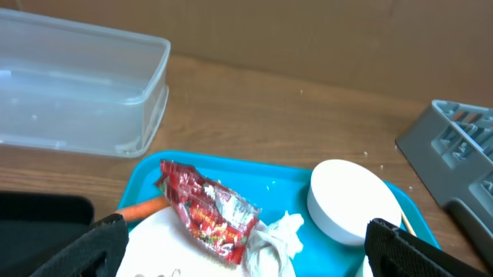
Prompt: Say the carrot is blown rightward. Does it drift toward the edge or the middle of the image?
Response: the middle

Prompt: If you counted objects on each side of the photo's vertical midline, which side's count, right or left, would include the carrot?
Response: left

